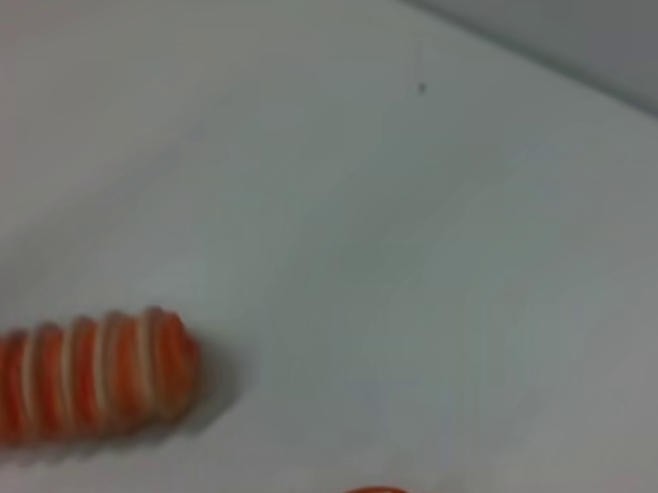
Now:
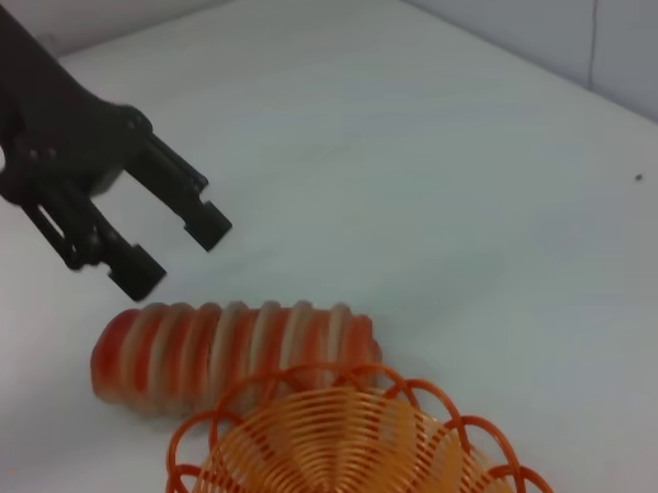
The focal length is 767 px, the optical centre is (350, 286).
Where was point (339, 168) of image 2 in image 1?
[124, 148]
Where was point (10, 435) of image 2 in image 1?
out of view
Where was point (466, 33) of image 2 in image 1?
out of view
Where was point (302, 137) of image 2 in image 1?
[78, 113]
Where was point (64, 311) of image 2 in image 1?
out of view
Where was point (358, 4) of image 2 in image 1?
out of view
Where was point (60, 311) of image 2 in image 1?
out of view
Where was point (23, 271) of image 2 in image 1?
out of view
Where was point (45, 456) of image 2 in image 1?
out of view
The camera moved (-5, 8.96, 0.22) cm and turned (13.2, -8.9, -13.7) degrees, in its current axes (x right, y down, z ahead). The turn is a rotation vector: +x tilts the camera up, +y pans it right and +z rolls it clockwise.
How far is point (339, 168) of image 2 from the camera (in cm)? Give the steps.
In image 1: (124, 148)
Lens distortion: small
Corrected for the turn = (124, 148) rotated by (-13.2, 8.9, 13.7) degrees = (268, 293)
Parallax in y = 293 - 168 = 125 px
Pixels from centre = 293 - 286 = 7 px
Depth = (focal length * move down - pixels from centre * move ahead) / parallax = (767 * 8.96 - 7 * 0.22) / 125 = (6872.32 - 1.54) / 125 = 6870.78 / 125 = 55.0 cm
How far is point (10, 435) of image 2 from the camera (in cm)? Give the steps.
In image 1: out of view, so can't triangulate
Estimated depth ~ 39.9 cm
